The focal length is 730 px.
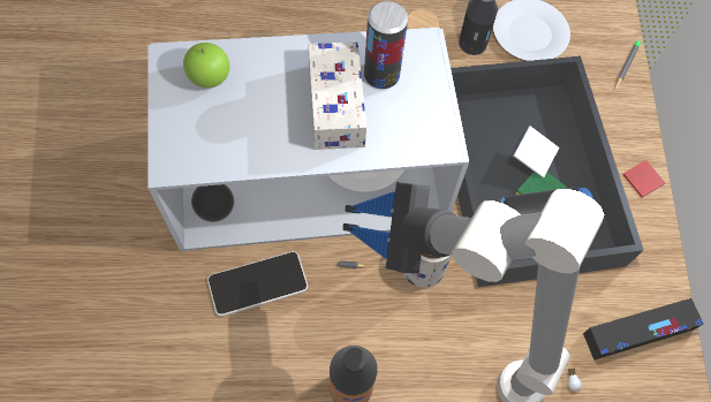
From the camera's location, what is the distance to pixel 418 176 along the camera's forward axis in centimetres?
125.5

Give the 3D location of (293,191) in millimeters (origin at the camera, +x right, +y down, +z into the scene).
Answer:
(-104, -15, 1236)

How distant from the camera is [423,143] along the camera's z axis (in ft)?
3.382

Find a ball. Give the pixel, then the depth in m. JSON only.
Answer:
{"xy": [212, 202], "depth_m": 1.154}

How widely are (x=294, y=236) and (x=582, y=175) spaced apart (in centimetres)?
51.7

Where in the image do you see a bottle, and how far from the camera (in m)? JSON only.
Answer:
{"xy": [352, 377], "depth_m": 0.955}

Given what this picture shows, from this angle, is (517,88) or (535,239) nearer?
(535,239)

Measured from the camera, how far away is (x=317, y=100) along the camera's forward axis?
99.2cm

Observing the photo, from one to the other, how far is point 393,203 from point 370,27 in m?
0.260

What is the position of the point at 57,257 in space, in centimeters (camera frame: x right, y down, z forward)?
(-46.9, 8.9, 118.2)

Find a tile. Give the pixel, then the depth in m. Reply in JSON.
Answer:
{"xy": [536, 151], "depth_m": 1.239}

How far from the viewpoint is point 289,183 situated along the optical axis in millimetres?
1242

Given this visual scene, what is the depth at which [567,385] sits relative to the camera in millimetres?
1112

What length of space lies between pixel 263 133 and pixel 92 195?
1.223 ft

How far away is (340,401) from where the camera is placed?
1052 mm

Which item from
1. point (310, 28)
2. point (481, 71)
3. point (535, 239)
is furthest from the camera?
point (310, 28)

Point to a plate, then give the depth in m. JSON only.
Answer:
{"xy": [531, 29], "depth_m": 1.407}

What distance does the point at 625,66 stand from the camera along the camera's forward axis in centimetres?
137.1

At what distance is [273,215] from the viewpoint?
121.5cm

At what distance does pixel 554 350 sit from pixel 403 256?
0.779 feet

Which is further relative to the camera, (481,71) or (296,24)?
(296,24)
